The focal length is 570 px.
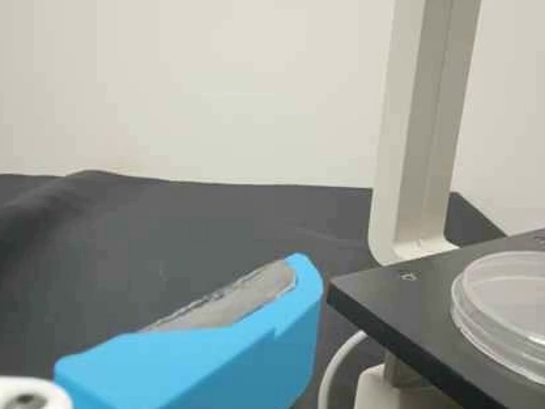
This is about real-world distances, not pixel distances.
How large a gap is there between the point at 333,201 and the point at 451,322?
68.4 centimetres

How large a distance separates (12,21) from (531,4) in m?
0.787

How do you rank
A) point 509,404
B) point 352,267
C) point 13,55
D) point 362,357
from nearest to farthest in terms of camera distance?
point 509,404
point 362,357
point 352,267
point 13,55

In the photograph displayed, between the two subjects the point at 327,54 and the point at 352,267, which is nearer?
the point at 352,267

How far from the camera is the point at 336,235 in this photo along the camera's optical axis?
78.2cm

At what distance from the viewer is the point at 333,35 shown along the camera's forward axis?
0.904 m

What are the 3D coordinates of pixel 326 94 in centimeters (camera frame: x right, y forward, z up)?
(8.7, 93.6, 18.0)

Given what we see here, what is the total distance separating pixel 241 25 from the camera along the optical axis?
2.943 ft

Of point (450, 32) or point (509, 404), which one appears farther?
point (450, 32)

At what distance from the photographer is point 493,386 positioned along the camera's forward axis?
201 millimetres

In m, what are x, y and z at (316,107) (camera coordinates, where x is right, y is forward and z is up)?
(0.073, 0.942, 0.160)

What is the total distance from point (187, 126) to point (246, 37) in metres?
0.175

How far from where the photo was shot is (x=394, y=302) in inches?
9.96

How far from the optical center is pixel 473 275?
0.262m

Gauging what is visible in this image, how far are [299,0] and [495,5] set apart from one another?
28.2cm

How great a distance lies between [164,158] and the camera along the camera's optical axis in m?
0.971

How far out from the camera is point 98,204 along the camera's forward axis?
2.774 ft

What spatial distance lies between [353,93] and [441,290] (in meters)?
0.707

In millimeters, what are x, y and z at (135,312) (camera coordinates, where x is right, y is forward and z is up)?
(-138, 564, -109)

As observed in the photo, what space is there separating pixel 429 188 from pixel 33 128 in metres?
0.809

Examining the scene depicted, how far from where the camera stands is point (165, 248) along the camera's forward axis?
715 millimetres

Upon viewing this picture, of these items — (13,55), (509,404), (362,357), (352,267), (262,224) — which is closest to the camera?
(509,404)
